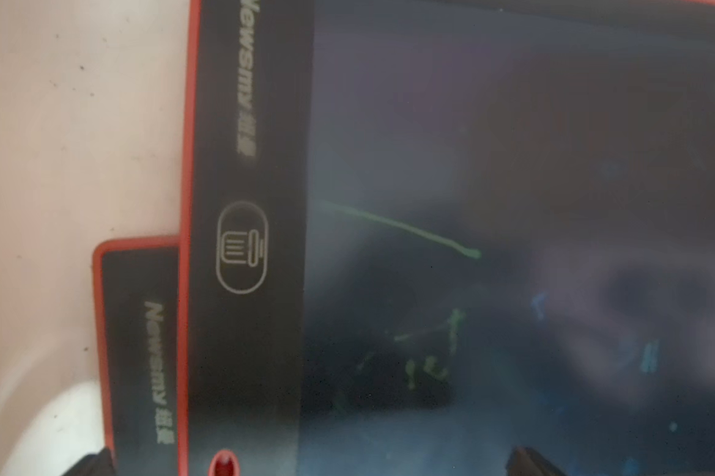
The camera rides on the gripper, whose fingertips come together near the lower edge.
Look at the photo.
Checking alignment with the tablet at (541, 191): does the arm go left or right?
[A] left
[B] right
[B] right
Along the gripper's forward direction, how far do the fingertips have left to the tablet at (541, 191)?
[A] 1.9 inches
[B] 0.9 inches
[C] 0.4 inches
[A] 1.9 inches
